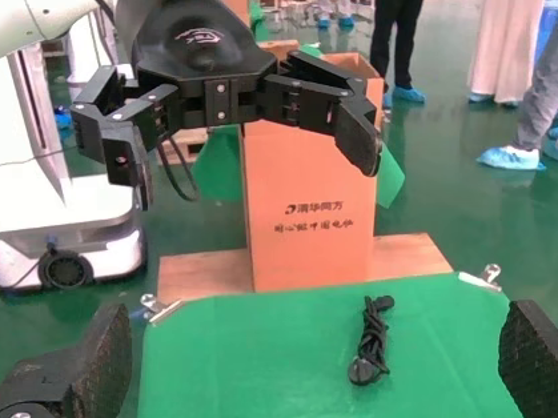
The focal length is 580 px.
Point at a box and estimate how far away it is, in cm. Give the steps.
Position in the image: (308, 192)
Endpoints: (246, 207), (375, 202)
Span in the image = sqrt((375 - 246)**2 + (207 - 202)**2) = 129 px
Actual span ~ 31.5 cm
Distance = focal length * actual span / span in the image = 580 * 31.5 / 129 = 141.6 cm
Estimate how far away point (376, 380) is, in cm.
83.4
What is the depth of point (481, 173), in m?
2.48
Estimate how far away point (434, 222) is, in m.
2.15
